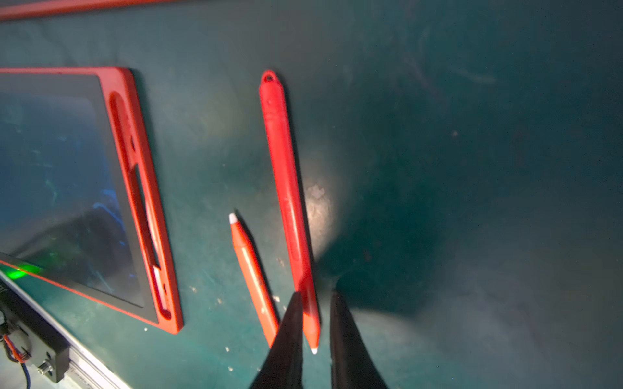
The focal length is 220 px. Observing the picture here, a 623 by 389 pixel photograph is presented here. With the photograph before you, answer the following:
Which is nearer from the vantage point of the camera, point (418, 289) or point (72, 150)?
point (418, 289)

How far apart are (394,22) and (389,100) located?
0.76 inches

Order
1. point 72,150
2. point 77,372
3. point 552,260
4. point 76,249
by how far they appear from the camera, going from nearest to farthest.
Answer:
point 552,260, point 72,150, point 76,249, point 77,372

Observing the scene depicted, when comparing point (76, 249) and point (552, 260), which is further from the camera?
point (76, 249)

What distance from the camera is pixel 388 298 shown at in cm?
8.7

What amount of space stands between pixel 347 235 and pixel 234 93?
0.218 feet

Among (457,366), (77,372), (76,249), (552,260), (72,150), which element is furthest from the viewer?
(77,372)

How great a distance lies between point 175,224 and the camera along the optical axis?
0.113m

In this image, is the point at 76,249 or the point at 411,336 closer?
the point at 411,336

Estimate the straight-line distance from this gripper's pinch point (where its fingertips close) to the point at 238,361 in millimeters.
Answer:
77

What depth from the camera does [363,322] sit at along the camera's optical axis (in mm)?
94

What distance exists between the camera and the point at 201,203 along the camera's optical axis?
0.338 ft

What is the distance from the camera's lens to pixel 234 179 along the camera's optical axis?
3.66 inches

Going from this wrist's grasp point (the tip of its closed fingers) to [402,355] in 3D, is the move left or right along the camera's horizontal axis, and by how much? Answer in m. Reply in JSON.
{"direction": "right", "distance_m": 0.038}

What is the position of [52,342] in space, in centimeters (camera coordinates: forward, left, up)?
(20.3, 24.1, -14.0)

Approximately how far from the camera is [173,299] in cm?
12.7

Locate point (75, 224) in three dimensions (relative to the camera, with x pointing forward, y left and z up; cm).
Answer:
(13.8, 15.0, -2.6)

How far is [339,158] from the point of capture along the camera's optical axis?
3.03 inches

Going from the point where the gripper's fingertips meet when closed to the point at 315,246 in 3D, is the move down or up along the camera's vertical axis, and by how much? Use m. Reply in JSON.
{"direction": "up", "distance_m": 0.026}

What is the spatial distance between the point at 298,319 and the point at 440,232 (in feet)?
0.185

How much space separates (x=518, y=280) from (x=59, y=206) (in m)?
0.236

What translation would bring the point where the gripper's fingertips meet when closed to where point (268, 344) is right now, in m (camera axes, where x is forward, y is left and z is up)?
(0.017, 0.023, -0.027)

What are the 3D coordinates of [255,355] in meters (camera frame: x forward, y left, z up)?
(0.124, 0.032, -0.093)

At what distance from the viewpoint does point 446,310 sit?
0.266 feet

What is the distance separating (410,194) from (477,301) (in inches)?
1.71

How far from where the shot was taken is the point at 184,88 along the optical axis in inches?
3.46

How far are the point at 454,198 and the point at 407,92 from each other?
0.035 metres
